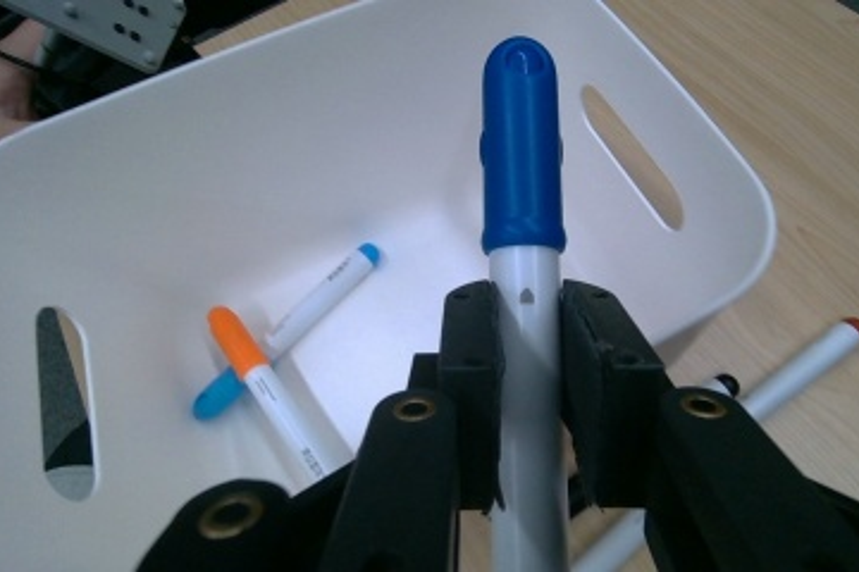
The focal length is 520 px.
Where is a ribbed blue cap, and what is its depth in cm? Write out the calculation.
Location: (521, 179)
Opposite edges: (480, 145), (559, 143)
Size in the image = √((559 - 480)² + (145 - 143)²) = 79 px
True size ≈ 1.8 cm
Depth = focal length · true size / size in the image = 520 · 1.8 / 79 = 11.8 cm
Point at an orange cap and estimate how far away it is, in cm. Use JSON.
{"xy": [237, 339], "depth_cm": 27.7}
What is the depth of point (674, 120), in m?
0.187
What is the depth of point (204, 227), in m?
0.271
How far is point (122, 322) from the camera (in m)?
0.254
